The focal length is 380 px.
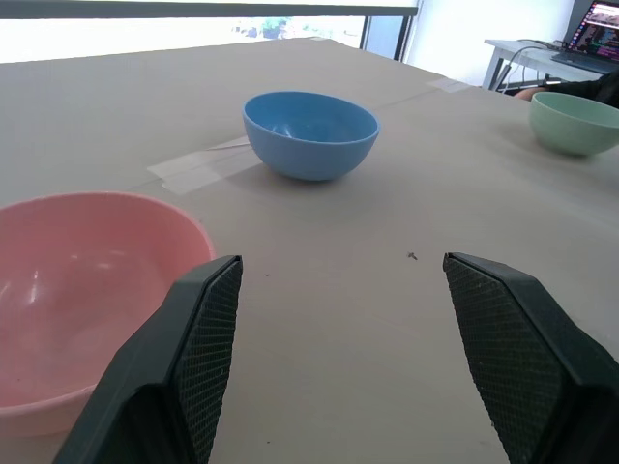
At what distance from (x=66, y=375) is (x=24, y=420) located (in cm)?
7.3

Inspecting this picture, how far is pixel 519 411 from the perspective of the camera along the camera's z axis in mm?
69

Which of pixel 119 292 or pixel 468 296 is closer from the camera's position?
pixel 468 296

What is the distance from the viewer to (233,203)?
34.0cm

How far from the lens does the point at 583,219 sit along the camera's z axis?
388 mm

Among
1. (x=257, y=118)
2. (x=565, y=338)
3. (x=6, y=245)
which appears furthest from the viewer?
(x=257, y=118)

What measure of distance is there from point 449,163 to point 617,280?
0.697ft

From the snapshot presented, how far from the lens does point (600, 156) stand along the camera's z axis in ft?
1.78

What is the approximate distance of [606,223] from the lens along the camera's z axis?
388 mm

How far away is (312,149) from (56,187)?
0.739ft

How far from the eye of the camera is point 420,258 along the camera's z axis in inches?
11.84

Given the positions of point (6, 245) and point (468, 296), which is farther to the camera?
point (6, 245)

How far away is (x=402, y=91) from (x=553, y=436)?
71.3cm

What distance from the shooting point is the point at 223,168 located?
38.7cm

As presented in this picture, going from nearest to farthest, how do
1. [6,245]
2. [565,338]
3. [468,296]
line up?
1. [565,338]
2. [468,296]
3. [6,245]

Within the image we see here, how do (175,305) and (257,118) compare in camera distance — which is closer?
(175,305)

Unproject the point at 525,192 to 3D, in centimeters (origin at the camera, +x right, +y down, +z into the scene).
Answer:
(24.1, -4.6, 42.2)

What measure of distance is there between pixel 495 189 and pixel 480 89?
45.9cm

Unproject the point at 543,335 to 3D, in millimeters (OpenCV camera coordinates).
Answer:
(40, 17, 64)

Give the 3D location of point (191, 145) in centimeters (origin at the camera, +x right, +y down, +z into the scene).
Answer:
(-13.0, -9.8, 42.0)

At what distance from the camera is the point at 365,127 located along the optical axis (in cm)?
37.7

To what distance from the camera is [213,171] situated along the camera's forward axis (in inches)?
14.94

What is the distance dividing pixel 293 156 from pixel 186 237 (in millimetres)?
141
